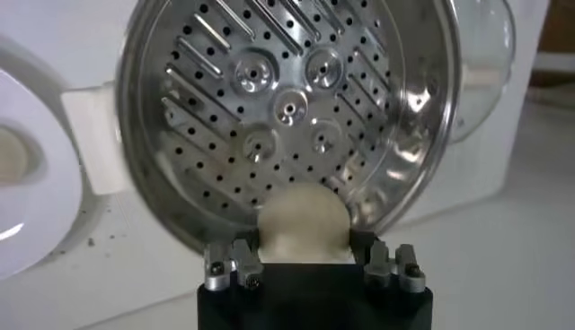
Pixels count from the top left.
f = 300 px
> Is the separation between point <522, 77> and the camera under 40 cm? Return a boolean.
False
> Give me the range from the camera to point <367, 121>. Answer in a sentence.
Point <367, 121> is at a depth of 34.3 cm.
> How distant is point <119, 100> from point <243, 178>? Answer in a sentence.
The straight-line distance between point <243, 178> and point <119, 100> is 15.3 cm.
